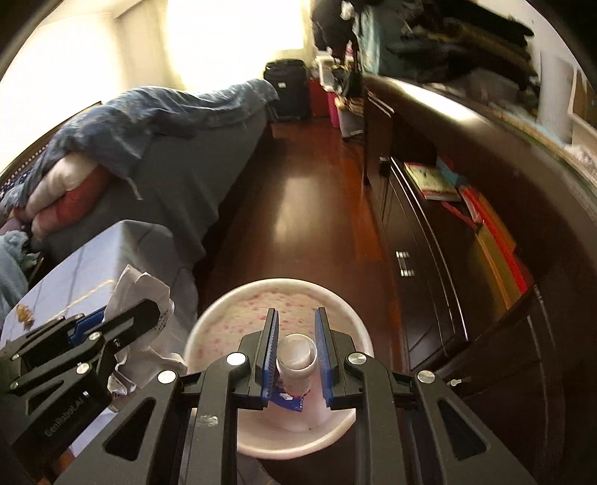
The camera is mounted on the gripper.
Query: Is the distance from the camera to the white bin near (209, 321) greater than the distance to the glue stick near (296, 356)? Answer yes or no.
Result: yes
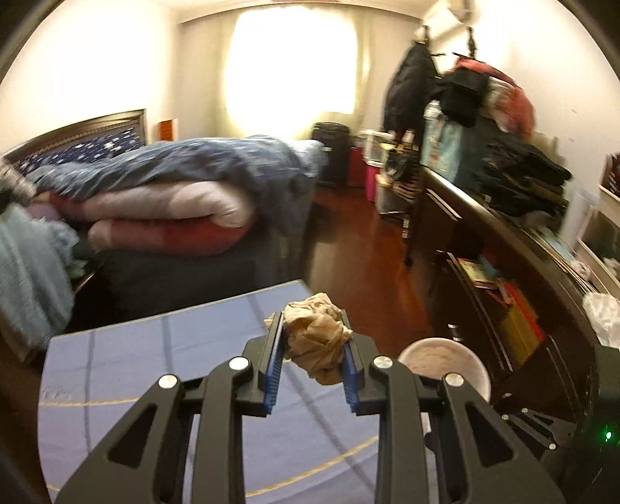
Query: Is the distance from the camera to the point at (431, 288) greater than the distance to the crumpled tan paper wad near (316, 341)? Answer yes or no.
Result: yes
